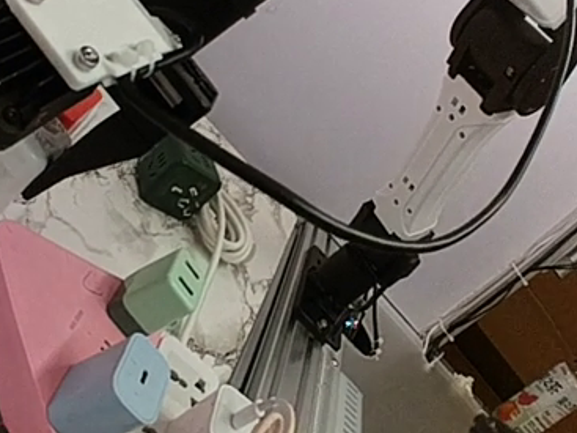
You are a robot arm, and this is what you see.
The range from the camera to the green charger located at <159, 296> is 27.4cm.
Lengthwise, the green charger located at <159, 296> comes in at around 6.0cm.
